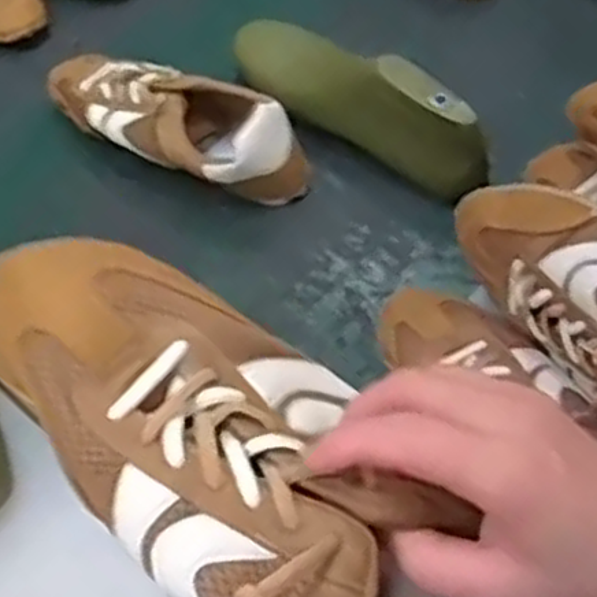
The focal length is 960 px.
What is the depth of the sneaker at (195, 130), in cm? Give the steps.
Edge pixels: (49, 72), (310, 171)
Actual size parallel to the image plane ≈ 24.2 cm
Size in pixels = √((310 − 49)² + (171 − 72)²) = 279 px
Depth = focal length × actual size ÷ size in pixels = 960 × 24.2 ÷ 279 = 83.3 cm
